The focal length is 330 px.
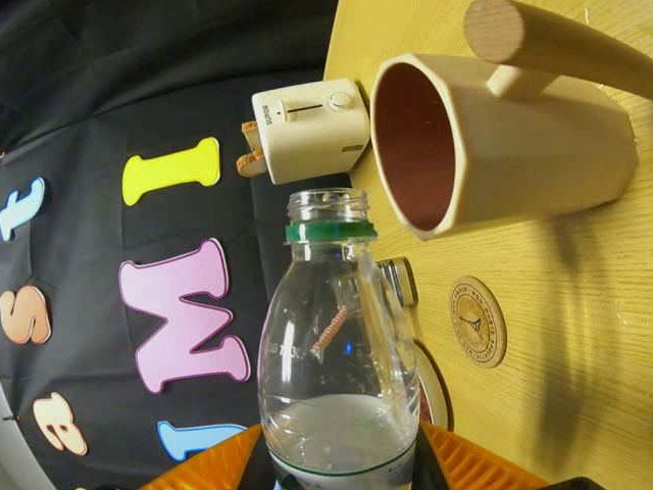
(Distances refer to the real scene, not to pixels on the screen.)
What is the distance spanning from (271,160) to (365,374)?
40.6 centimetres

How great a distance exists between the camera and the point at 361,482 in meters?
0.084

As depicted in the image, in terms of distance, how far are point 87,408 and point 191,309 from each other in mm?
490

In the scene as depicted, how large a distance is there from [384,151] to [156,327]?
733 millimetres

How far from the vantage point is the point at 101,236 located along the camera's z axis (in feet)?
2.448

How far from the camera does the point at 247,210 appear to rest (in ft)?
2.492

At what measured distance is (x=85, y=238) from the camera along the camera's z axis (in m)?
0.746

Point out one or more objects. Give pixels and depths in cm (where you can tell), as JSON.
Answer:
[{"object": "round wooden coaster", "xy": [479, 321], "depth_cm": 27.4}, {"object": "clear plastic bottle", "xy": [336, 390]}, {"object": "cream cup", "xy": [502, 149], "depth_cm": 8.2}, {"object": "small cream toaster", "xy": [310, 129], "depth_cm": 41.7}]

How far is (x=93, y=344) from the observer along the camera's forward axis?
0.677m

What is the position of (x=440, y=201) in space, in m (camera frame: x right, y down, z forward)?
(0.048, -0.023, 0.138)

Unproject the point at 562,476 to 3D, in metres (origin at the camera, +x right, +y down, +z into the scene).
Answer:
(0.174, 0.188, 0.139)

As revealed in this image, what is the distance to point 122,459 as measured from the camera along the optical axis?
0.600 meters

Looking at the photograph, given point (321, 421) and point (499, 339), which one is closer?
point (321, 421)

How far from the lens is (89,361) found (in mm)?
666

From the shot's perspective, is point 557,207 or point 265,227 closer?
point 557,207

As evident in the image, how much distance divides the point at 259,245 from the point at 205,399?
424 mm

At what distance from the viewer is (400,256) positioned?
18.58 inches

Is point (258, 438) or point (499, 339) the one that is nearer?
point (258, 438)
